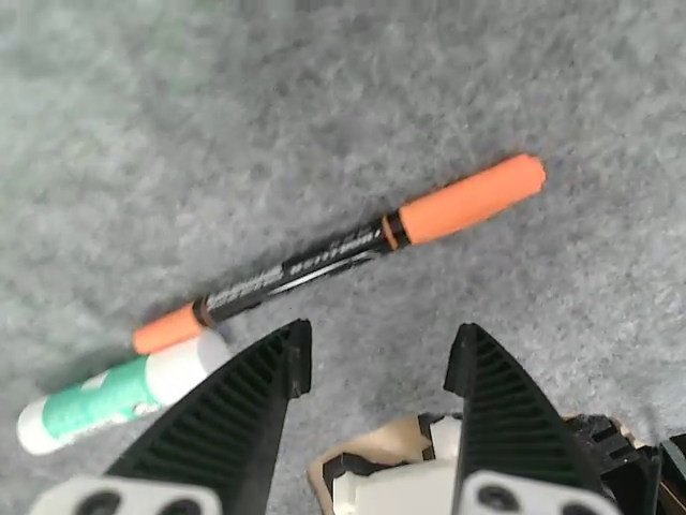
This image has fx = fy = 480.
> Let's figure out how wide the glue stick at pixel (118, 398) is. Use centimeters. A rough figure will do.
Something like 2 cm.
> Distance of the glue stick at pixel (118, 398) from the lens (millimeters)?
Maybe 164 mm.
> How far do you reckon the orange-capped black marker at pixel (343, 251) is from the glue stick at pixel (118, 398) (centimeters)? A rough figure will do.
It comes to 9 cm.
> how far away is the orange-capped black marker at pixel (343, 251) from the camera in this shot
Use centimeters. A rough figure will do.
15 cm.
